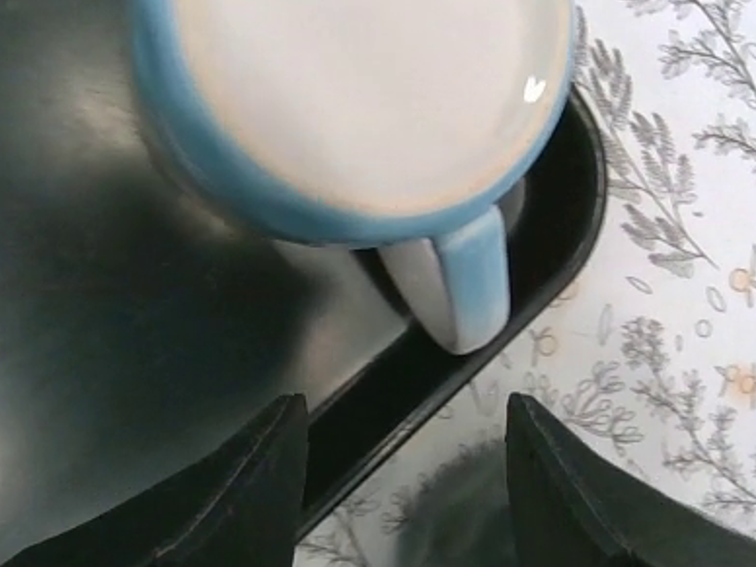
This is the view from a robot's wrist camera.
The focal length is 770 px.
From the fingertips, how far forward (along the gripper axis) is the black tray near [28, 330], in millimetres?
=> That'd be 44 millimetres.
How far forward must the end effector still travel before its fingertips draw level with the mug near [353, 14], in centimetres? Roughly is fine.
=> 4 centimetres from the fingertips.
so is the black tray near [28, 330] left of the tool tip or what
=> Yes
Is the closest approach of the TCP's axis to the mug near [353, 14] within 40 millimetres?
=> No
